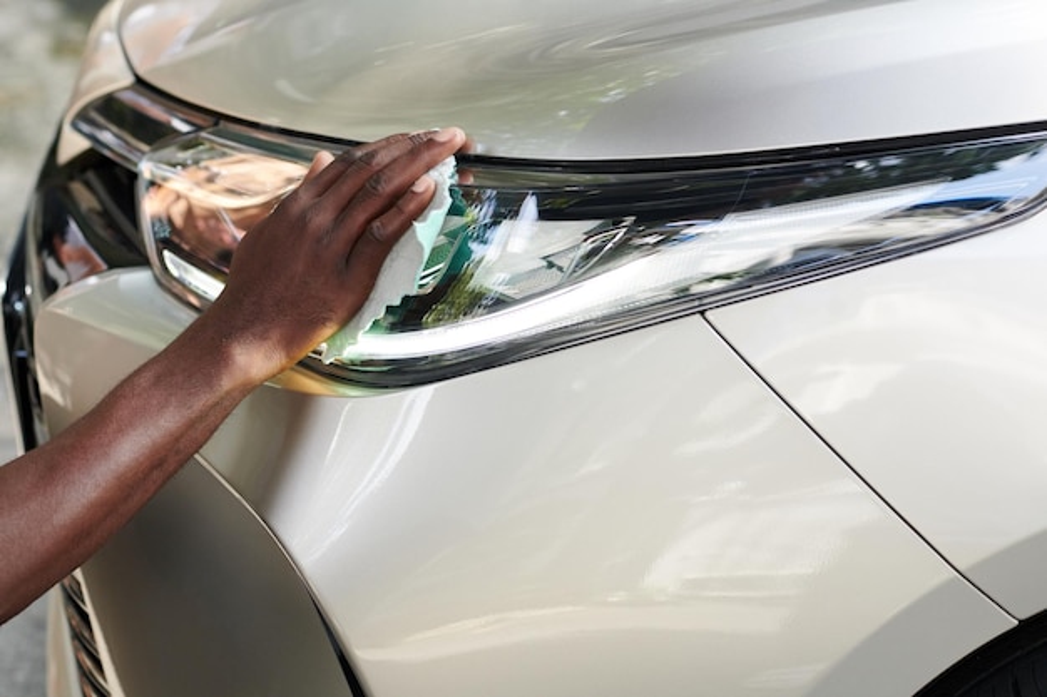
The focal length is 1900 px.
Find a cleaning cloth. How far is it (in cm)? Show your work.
Position in the image: (400, 264)
Edge pixels: (330, 361), (454, 159)
Size in pixels = sqrt((454 - 330)^2 + (361 - 159)^2) = 237 px
True size ≈ 14.0 cm
Depth = focal length * true size / size in pixels = 1900 * 14.0 / 237 = 112.2 cm
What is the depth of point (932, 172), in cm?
111.0
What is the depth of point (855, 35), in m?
1.16
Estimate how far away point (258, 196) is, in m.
1.32
